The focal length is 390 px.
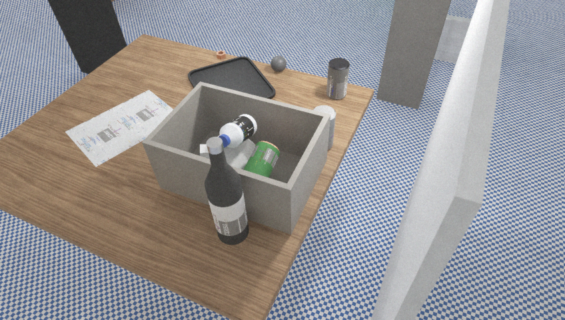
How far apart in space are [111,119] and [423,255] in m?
1.116

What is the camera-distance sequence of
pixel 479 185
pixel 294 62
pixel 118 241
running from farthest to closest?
pixel 294 62
pixel 118 241
pixel 479 185

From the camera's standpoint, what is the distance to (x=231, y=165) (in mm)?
1012

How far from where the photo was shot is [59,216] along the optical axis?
0.980 meters

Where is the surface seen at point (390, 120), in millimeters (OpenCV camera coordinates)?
(636, -233, 2273)

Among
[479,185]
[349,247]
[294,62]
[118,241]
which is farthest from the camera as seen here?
[294,62]

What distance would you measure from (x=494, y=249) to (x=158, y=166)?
1.473 m

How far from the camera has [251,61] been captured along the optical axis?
142.2cm

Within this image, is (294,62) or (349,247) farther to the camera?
(294,62)

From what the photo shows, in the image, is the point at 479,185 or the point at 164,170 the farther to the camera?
the point at 164,170

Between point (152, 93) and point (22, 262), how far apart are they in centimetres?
103.8

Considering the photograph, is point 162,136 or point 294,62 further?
point 294,62

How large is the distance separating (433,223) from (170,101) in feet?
3.527

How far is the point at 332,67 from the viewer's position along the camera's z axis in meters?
1.193

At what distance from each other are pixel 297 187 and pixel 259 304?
0.853 feet

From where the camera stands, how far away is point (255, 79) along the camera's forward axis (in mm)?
1358

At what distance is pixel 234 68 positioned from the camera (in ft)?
4.622

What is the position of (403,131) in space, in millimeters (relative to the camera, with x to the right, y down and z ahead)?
(689, -161, 2205)

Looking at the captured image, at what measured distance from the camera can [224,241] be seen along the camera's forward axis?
907 millimetres

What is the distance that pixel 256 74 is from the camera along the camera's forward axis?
138.0 centimetres

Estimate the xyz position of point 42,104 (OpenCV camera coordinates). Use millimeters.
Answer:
(-1526, -354, 2458)

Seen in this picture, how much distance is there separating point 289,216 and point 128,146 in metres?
0.571

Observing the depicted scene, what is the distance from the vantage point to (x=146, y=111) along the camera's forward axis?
4.129ft
